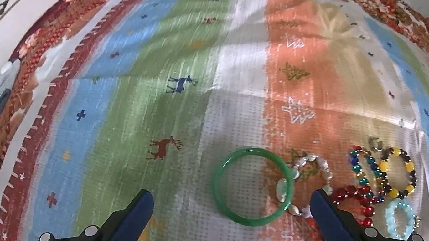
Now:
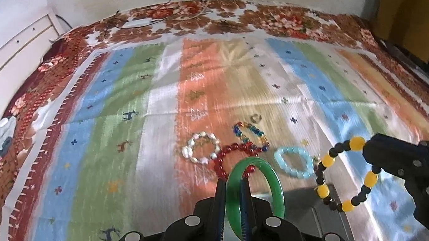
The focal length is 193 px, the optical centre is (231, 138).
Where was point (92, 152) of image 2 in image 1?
[107, 145]
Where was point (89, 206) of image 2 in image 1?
out of view
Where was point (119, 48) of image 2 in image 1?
out of view
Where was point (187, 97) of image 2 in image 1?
[281, 73]
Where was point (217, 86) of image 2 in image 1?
[323, 67]
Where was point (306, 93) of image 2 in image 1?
[418, 117]
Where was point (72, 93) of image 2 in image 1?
[96, 30]
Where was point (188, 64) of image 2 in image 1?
[276, 18]
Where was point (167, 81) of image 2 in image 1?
[248, 36]
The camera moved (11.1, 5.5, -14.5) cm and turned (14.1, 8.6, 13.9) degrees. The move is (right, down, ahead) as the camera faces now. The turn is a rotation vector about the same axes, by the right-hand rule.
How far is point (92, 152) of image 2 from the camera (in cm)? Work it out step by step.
Same point in image 1: (107, 145)
Lens distortion: too large to triangulate
Estimated depth ≈ 28.8 cm
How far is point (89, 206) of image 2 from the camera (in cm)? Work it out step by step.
Same point in image 1: out of view, so can't triangulate
Estimated depth ≈ 22.0 cm
